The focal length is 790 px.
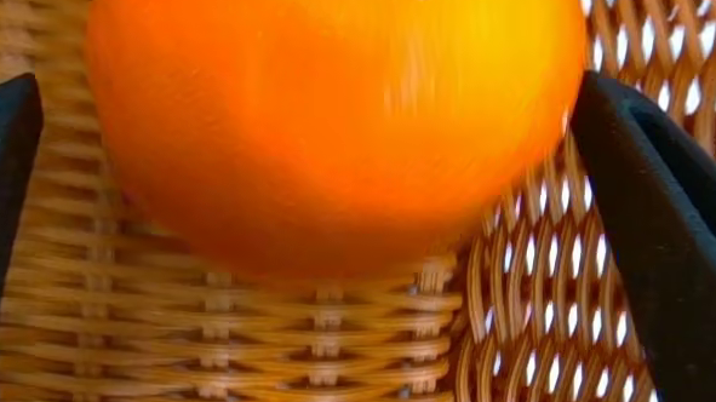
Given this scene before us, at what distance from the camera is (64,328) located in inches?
6.06

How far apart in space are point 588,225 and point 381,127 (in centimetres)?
6.8

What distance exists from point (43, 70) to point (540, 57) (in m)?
0.100

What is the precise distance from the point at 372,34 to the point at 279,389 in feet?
0.305

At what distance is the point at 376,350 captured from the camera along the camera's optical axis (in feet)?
0.562

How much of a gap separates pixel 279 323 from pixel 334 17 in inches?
3.39

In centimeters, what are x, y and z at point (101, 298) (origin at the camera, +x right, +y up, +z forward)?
(-5.2, -2.0, 15.6)

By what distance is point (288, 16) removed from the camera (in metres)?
0.096

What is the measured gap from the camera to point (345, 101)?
0.320 ft

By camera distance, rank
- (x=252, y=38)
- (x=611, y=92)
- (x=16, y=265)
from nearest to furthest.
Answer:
(x=252, y=38) → (x=611, y=92) → (x=16, y=265)

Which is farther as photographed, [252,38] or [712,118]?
[712,118]

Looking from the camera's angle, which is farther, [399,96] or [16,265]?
[16,265]

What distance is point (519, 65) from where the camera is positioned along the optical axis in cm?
10.4

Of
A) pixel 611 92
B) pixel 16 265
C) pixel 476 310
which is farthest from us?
pixel 476 310

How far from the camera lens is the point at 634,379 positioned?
143 millimetres

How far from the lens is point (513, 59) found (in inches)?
4.05

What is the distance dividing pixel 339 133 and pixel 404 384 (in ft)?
0.292

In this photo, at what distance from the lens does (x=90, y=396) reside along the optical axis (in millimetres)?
155

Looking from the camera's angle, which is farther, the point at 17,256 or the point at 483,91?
the point at 17,256

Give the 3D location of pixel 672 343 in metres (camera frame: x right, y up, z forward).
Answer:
(0.037, -0.017, 0.103)

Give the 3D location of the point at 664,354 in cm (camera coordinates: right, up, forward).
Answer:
(3.7, -1.8, 10.5)

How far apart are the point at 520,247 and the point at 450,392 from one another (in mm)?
36

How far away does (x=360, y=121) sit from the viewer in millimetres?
98
